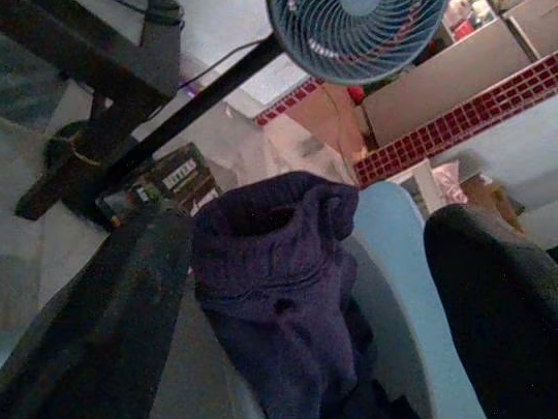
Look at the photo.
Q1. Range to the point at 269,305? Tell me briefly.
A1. Depth: 0.278m.

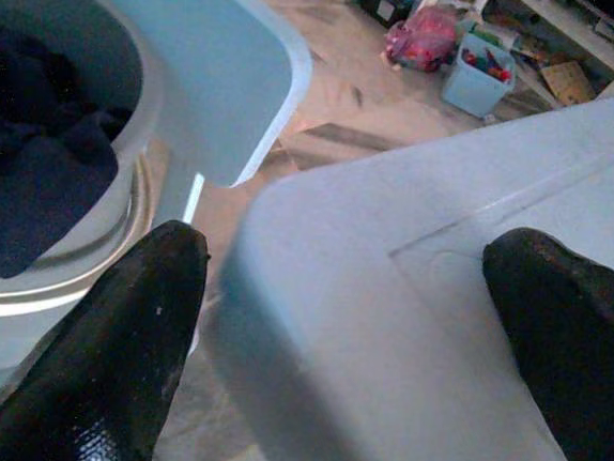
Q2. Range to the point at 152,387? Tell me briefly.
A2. Depth: 0.075m.

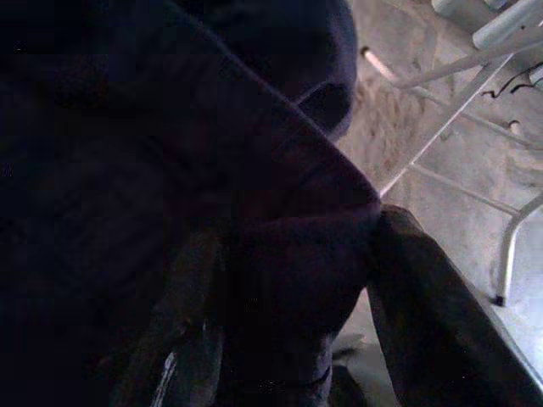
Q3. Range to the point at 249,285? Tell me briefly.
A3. Depth: 0.083m.

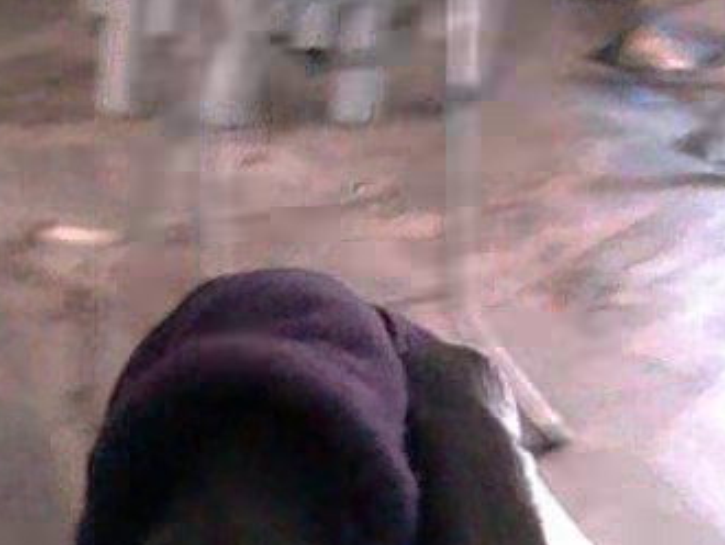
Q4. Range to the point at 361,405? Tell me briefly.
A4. Depth: 0.065m.

